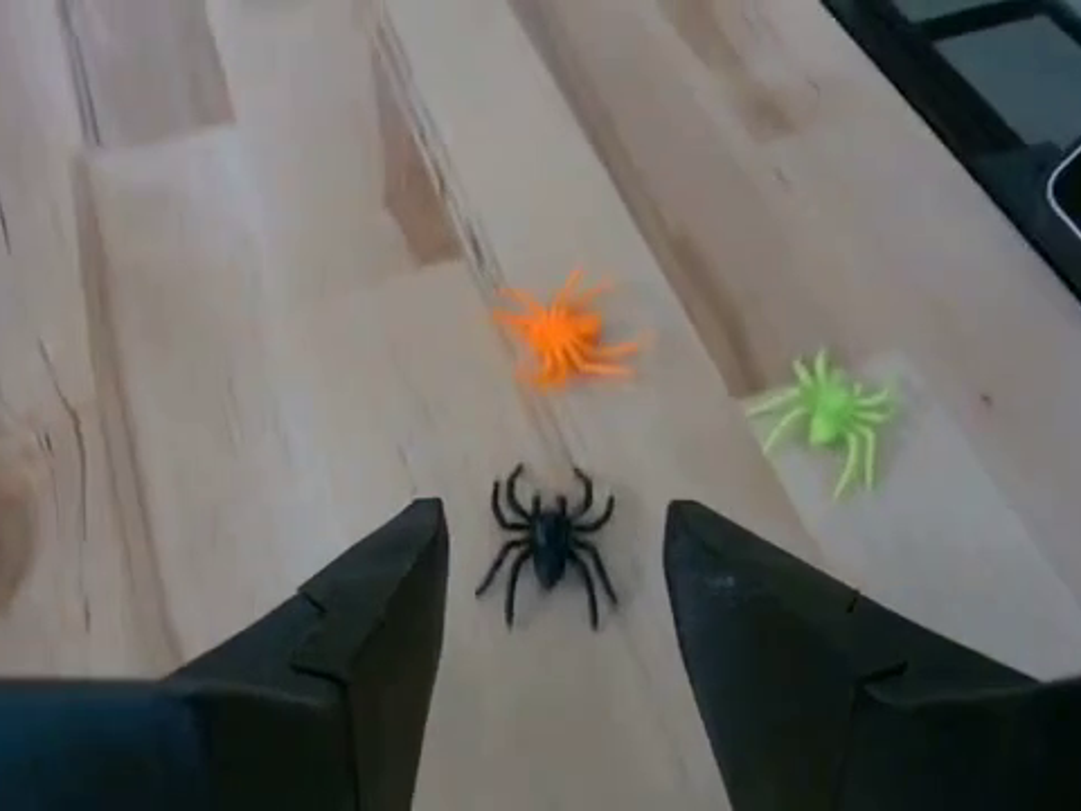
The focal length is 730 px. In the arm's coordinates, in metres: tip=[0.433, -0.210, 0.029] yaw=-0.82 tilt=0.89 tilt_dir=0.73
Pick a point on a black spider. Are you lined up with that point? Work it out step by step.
Black spider: pixel (546, 546)
Where the gripper would land, going straight down: (548, 606)
Offset right in the picture ≈ 0.000 m
Offset up in the picture ≈ 0.011 m
Picture right, in the arm's axes = (cos(yaw), sin(yaw)) = (cos(-0.82), sin(-0.82)) = (0.682, -0.731)
Picture up, in the arm's axes = (-sin(yaw), cos(yaw)) = (0.731, 0.682)
Move = offset right · picture right + offset up · picture up = 0.000 · (0.682, -0.731) + 0.011 · (0.731, 0.682) = (0.008, 0.008) m
Target = tip + move = (0.433, -0.210) + (0.008, 0.008) = (0.441, -0.202) m
Length of the move = √(0.008² + 0.008²) = 0.011 m
Lined up (within 0.02 m)? 0.011 < 0.02, so yes
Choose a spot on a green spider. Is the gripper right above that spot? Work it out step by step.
Green spider: pixel (825, 411)
Where the gripper would land, going straight down: (548, 606)
Offset right in the picture ≈ 0.064 m
Offset up in the picture ≈ 0.043 m
Picture right, in the arm's axes = (cos(yaw), sin(yaw)) = (cos(-0.82), sin(-0.82)) = (0.682, -0.731)
Picture up, in the arm's axes = (-sin(yaw), cos(yaw)) = (0.731, 0.682)
Move = offset right · picture right + offset up · picture up = 0.064 · (0.682, -0.731) + 0.043 · (0.731, 0.682) = (0.075, -0.017) m
Target = tip + move = (0.433, -0.210) + (0.075, -0.017) = (0.508, -0.227) m
Length of the move = √(0.075² + (-0.017)²) = 0.077 m
Lined up (within 0.02 m)? 0.077 ≥ 0.02, so no
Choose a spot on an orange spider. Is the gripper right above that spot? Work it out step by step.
Orange spider: pixel (561, 339)
Where the gripper would land, going straight down: (548, 606)
Offset right in the picture ≈ 0.005 m
Offset up in the picture ≈ 0.060 m
Picture right, in the arm's axes = (cos(yaw), sin(yaw)) = (cos(-0.82), sin(-0.82)) = (0.682, -0.731)
Picture up, in the arm's axes = (-sin(yaw), cos(yaw)) = (0.731, 0.682)
Move = offset right · picture right + offset up · picture up = 0.005 · (0.682, -0.731) + 0.060 · (0.731, 0.682) = (0.047, 0.037) m
Target = tip + move = (0.433, -0.210) + (0.047, 0.037) = (0.480, -0.173) m
Length of the move = √(0.047² + 0.037²) = 0.060 m
Lined up (within 0.02 m)? 0.060 ≥ 0.02, so no
